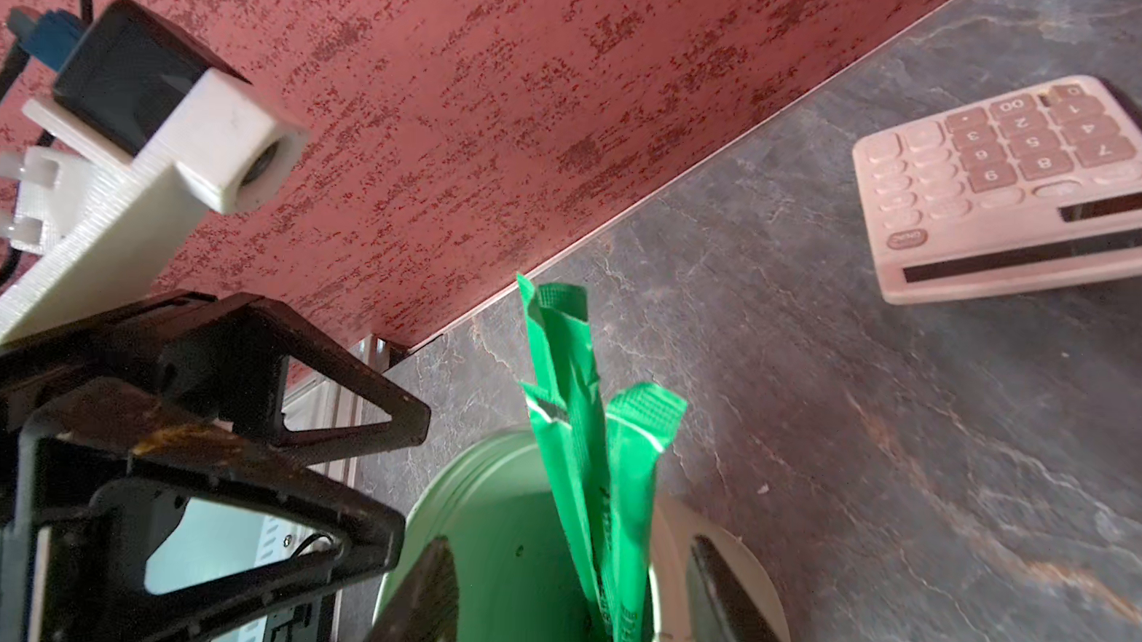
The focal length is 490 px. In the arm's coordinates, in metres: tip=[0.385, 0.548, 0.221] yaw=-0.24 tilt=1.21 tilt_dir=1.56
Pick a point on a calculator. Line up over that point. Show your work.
Calculator: pixel (1021, 191)
Where the gripper would land: (659, 604)
Offset right in the picture ≈ 0.166 m
Offset up in the picture ≈ 0.173 m
Picture right, in the arm's axes = (cos(yaw), sin(yaw)) = (cos(-0.24), sin(-0.24)) = (0.971, -0.238)
Picture up, in the arm's axes = (-sin(yaw), cos(yaw)) = (0.238, 0.971)
Move = offset right × picture right + offset up × picture up = 0.166 × (0.971, -0.238) + 0.173 × (0.238, 0.971) = (0.202, 0.128) m
Goal = tip + move = (0.385, 0.548) + (0.202, 0.128) = (0.587, 0.676) m
Length of the move = √(0.202² + 0.128²) = 0.239 m
Lined up already (within 0.02 m)? 0.239 ≥ 0.02, so no
